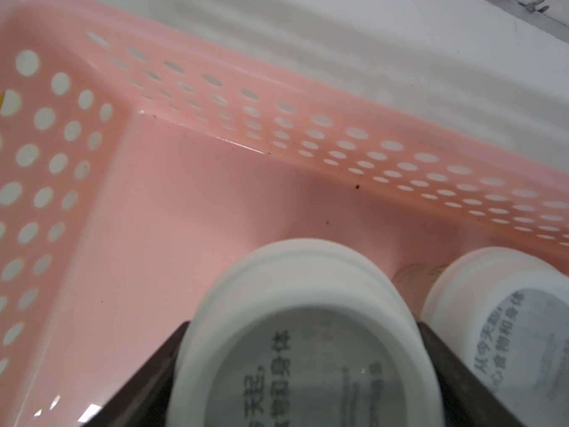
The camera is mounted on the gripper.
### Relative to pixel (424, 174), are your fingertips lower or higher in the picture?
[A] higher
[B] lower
[B]

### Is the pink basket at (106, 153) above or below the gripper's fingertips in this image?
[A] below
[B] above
[B]

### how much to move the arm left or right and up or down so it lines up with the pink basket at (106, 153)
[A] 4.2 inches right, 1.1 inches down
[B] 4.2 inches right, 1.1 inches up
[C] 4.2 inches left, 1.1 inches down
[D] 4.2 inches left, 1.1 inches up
[D]

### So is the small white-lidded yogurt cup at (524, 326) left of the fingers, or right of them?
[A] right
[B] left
[A]

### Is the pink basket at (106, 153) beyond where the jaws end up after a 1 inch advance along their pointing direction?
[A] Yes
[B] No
[A]

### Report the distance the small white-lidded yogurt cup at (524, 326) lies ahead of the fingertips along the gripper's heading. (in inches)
0.2 inches.

